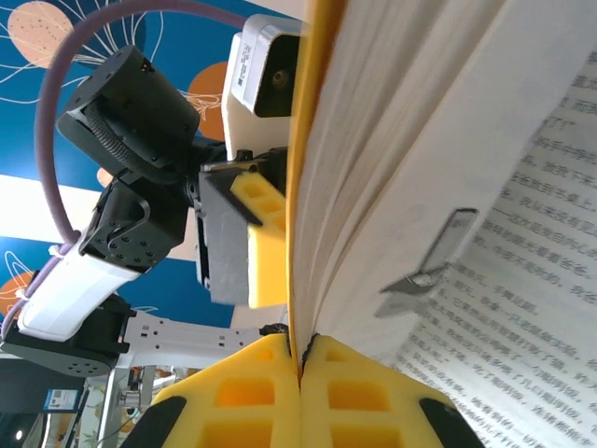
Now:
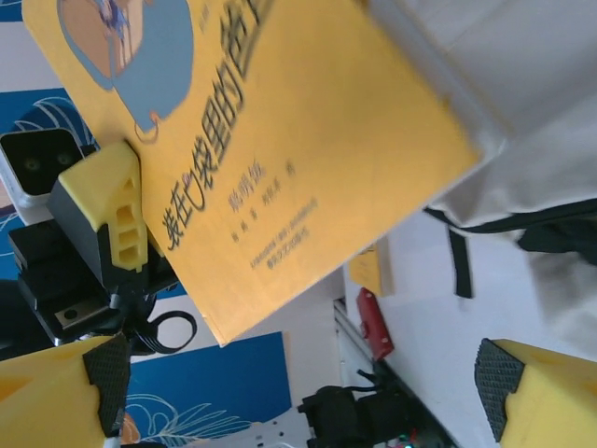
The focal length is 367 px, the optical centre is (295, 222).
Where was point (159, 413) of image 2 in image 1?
hidden
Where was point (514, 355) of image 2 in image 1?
on the gripper
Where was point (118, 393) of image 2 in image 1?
on the gripper
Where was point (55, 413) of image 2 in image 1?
on the gripper
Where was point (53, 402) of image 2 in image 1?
on the gripper
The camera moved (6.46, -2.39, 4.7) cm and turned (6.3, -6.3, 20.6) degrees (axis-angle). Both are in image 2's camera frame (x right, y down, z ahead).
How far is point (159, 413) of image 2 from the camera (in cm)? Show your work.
Same point in image 1: hidden, so can't triangulate
Estimated depth ≈ 74.4 cm
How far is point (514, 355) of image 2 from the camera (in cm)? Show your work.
Same point in image 1: it moves with the camera, so can't triangulate
Estimated depth ≈ 7.9 cm
